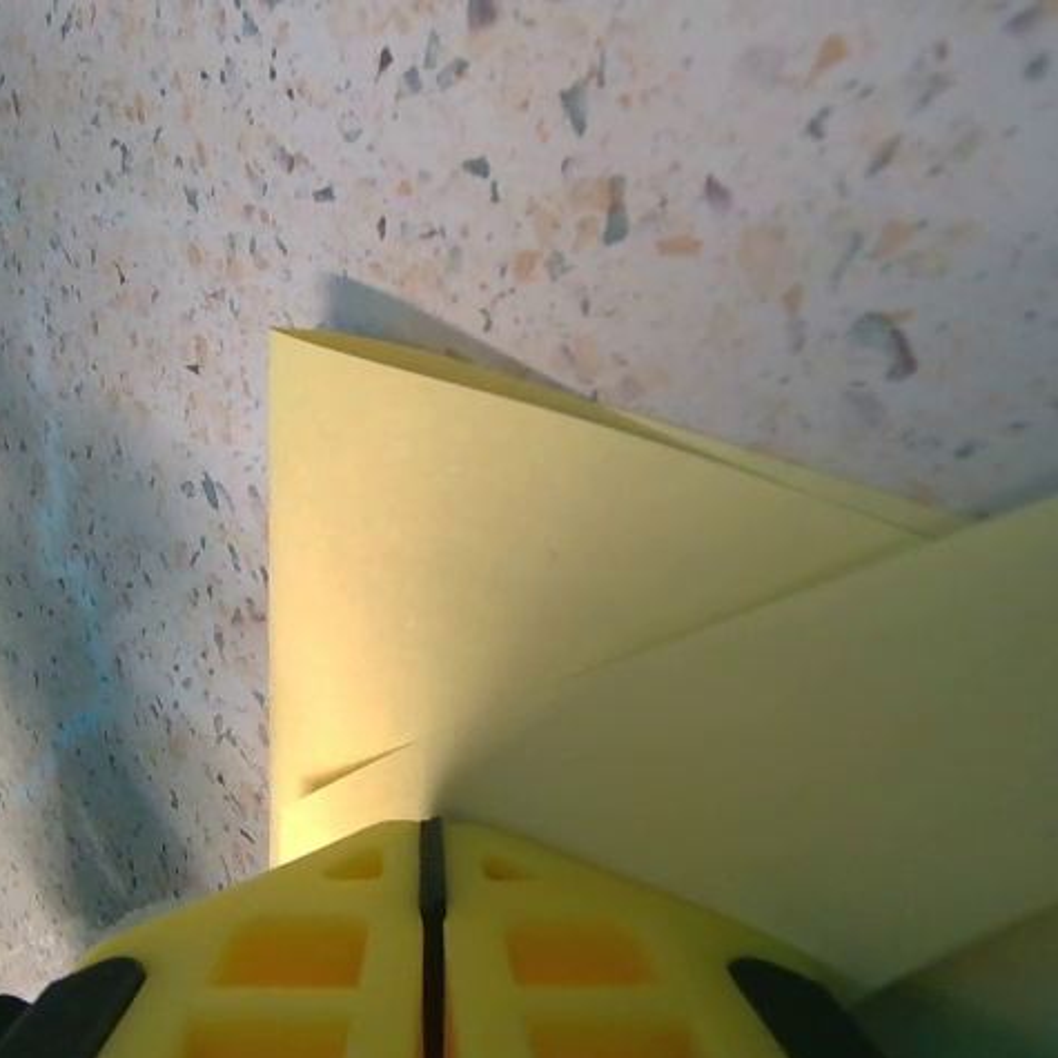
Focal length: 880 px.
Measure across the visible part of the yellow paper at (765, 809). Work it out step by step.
True span ≈ 2.6 cm
Edge pixels: (699, 633), (821, 958)
Span in pixels = sqrt((821 - 699)^2 + (958 - 633)^2) = 347 px
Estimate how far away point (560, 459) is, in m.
0.07
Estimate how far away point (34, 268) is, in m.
0.14
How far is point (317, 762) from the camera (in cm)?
10.5
